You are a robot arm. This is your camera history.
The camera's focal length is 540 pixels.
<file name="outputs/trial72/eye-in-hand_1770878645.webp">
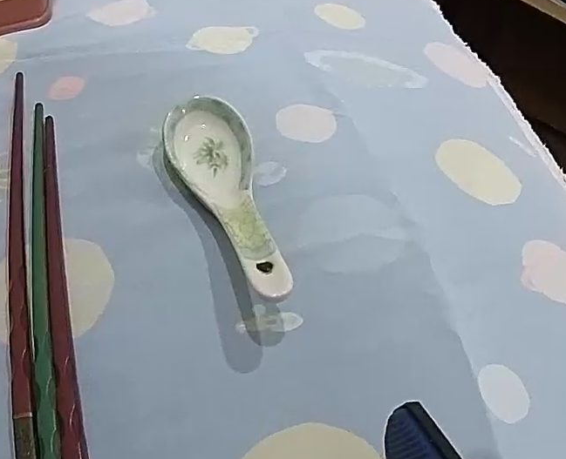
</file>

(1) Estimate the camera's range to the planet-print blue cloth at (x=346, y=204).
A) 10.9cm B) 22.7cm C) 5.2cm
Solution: B
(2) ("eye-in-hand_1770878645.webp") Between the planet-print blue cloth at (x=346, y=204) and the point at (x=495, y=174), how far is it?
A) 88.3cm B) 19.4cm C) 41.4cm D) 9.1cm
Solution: D
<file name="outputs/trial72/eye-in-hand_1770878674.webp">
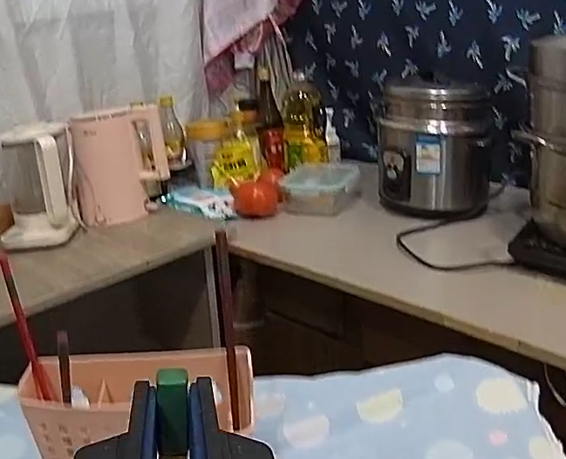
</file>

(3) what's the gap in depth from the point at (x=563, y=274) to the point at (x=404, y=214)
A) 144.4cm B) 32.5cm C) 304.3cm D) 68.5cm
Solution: B
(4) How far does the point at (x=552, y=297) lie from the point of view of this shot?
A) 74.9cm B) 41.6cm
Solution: A
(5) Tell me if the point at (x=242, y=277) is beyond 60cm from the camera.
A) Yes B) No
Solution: A
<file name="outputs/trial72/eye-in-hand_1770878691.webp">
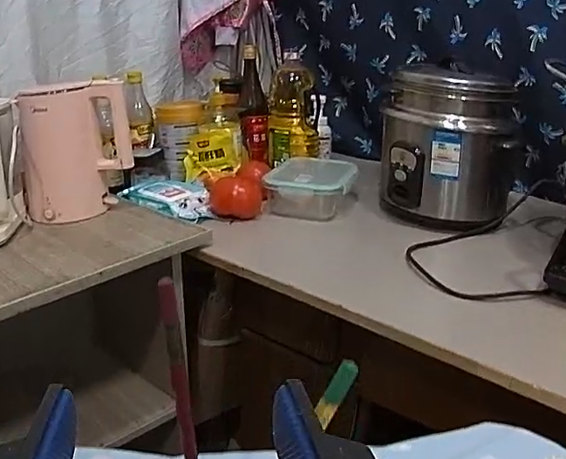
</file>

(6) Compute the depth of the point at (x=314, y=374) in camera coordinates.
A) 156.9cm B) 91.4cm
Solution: B
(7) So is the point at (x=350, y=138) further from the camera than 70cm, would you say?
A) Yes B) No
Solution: A
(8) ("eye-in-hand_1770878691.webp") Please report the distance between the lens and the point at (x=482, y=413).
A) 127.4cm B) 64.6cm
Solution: B
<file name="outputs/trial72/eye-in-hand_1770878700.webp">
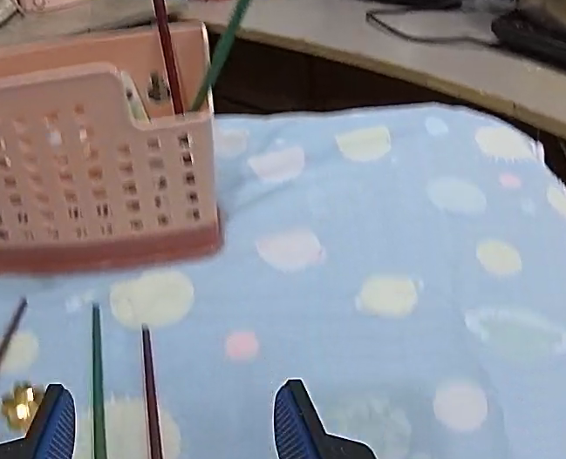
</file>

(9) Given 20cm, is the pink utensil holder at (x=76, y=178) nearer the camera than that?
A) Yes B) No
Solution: B
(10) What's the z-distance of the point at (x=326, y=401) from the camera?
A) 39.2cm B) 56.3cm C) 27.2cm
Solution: C
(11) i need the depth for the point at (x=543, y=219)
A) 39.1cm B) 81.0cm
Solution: A
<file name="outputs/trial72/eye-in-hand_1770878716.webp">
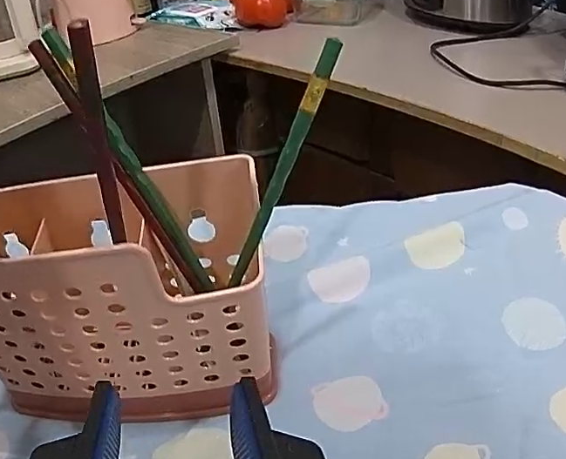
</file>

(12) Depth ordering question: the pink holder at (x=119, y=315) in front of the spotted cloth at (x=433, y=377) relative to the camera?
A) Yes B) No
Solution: A
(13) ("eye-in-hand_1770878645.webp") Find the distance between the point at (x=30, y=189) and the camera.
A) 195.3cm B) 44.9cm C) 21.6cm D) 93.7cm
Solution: C
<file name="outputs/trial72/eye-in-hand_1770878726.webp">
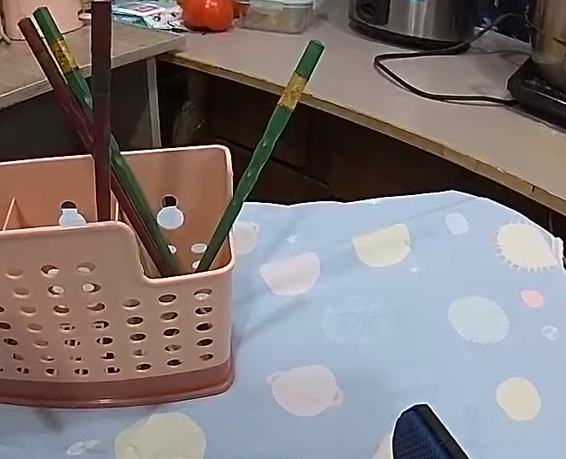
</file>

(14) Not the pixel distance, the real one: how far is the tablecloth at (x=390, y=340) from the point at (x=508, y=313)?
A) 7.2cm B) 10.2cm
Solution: B
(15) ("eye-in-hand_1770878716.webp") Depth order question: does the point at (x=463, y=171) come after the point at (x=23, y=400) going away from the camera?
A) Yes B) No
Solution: A
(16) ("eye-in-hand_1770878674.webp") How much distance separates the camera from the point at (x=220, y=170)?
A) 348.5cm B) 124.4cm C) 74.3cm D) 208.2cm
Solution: B
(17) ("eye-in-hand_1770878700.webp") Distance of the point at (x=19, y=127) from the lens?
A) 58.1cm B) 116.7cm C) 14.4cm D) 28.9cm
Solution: D
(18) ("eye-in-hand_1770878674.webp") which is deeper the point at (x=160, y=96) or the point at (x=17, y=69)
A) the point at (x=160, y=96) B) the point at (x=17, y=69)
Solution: A
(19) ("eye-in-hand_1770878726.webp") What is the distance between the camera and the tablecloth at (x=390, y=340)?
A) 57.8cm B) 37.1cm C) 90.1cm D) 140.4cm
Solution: B
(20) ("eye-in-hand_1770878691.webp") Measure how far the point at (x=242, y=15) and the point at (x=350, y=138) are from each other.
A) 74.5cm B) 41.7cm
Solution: B
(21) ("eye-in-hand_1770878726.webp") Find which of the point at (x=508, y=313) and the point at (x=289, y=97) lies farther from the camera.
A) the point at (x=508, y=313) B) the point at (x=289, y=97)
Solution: A
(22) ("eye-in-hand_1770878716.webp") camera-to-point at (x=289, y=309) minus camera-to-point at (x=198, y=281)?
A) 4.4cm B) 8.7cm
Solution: B
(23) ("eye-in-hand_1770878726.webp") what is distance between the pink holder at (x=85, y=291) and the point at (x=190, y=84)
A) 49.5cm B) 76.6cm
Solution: B
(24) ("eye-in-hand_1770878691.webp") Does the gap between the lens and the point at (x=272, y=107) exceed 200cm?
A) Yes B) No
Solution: B
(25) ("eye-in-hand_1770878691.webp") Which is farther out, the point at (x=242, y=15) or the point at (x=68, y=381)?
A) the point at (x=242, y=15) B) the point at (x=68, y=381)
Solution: A
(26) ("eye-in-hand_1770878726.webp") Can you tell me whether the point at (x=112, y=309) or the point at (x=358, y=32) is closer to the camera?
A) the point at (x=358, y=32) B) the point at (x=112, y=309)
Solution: B
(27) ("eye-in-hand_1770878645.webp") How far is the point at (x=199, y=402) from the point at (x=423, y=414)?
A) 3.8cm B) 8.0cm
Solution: B
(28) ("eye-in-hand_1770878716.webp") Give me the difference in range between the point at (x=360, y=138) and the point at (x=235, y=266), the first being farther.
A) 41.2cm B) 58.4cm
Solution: B
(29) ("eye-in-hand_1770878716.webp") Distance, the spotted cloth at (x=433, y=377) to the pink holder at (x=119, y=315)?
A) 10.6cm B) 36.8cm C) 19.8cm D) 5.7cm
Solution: C
